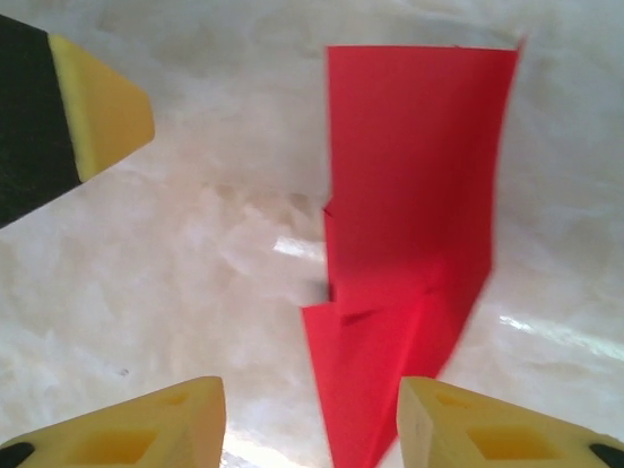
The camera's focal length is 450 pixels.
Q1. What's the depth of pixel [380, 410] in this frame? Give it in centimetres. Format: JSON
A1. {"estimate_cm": 19.1}

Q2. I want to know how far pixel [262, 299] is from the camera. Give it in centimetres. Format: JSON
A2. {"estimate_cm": 20.4}

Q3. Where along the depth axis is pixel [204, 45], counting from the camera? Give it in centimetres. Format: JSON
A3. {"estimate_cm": 21.3}

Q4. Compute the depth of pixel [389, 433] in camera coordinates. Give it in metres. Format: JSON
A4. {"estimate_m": 0.191}

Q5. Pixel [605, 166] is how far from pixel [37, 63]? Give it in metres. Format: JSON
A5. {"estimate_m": 0.202}

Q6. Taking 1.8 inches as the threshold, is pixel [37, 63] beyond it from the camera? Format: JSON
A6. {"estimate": true}

